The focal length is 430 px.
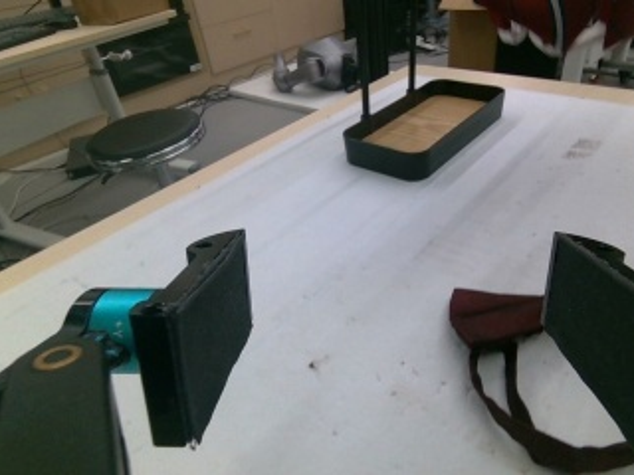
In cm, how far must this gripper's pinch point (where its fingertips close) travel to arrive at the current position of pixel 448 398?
14.2

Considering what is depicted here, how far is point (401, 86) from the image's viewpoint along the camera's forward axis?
1.994 feet

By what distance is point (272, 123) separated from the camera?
2.245 metres

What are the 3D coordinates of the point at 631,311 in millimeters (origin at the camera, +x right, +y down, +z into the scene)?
(55, 13, 70)

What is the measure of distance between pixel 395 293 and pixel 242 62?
2.841 meters

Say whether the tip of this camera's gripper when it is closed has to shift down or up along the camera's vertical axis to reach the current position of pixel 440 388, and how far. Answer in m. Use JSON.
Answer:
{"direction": "down", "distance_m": 0.074}

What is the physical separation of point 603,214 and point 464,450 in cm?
23.3

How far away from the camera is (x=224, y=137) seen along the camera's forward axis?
2.183 metres

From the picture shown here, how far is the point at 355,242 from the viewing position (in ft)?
1.106

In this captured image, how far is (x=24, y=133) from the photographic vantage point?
1.644m

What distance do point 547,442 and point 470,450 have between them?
0.116ft

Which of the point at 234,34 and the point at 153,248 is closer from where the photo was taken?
the point at 153,248

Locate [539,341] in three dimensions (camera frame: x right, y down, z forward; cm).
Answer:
(12.9, 6.0, 23.8)

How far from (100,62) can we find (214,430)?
6.127 feet

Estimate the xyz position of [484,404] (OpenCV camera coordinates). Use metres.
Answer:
(0.086, 0.086, 0.214)

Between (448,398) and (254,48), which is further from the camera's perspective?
(254,48)

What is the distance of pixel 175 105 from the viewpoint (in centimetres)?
265.4

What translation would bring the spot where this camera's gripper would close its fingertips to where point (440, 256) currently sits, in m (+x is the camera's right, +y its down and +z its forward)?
(0.072, 0.006, 0.198)

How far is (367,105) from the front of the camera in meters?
0.453

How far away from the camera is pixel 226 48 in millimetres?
2718

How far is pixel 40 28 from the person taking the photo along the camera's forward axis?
134.7cm

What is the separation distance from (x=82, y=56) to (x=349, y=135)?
1886 millimetres

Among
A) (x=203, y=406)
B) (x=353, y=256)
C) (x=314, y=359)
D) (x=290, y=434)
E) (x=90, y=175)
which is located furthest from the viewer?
(x=90, y=175)

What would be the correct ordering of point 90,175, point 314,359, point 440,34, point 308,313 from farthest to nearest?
point 440,34 > point 90,175 > point 308,313 > point 314,359

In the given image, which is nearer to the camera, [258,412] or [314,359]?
[258,412]

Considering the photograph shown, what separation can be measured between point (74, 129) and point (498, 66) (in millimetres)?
2084

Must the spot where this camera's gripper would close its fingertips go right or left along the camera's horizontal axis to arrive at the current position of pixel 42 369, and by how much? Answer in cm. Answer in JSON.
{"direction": "left", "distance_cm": 5.6}
